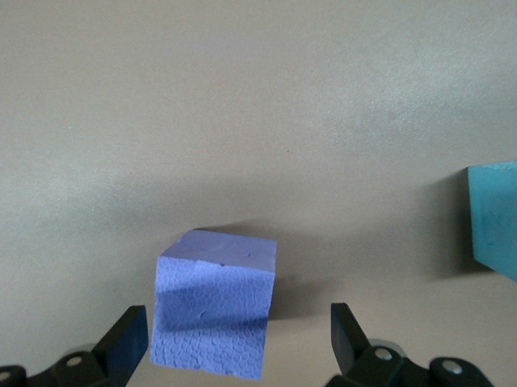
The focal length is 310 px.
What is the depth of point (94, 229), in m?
0.21
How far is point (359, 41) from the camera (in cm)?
18.8
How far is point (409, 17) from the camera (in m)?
0.18
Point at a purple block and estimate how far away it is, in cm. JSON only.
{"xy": [214, 276], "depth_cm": 15.0}
